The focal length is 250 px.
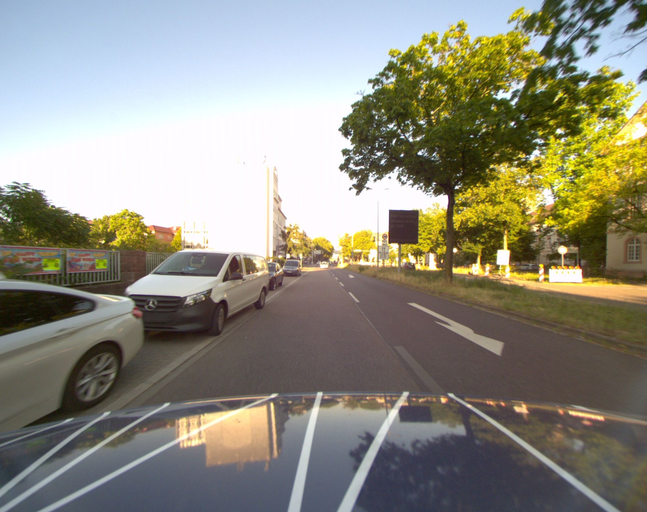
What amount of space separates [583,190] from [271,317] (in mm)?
25887

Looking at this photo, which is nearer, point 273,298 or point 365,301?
point 365,301

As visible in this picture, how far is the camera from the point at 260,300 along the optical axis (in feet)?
27.5

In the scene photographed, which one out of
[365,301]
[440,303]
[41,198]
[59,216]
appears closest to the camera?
[440,303]

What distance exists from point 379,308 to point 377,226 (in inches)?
735

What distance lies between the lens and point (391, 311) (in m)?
8.16

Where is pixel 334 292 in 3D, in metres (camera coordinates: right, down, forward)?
(0.57, 1.91, 13.36)

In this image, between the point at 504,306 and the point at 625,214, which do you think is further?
the point at 625,214

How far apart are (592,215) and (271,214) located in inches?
1887

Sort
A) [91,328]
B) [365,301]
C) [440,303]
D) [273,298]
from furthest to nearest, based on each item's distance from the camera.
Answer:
1. [273,298]
2. [365,301]
3. [440,303]
4. [91,328]

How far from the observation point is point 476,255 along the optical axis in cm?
4430

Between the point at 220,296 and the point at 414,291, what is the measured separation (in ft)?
32.6

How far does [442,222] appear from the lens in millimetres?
38212

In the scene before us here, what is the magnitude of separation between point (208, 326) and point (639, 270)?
3505 centimetres

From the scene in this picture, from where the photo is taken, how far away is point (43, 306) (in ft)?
8.20

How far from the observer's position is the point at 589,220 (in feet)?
70.9

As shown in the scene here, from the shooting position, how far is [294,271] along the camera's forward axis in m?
26.8

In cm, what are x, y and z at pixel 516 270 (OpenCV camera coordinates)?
(2632, 205, 3492)

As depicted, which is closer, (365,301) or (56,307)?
(56,307)

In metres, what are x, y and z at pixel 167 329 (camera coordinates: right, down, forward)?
(-2.78, 1.31, 4.47)

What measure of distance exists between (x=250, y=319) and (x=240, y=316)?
1.66 feet

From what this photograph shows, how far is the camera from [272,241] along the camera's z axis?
55.2 metres

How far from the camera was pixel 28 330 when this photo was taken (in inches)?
94.5
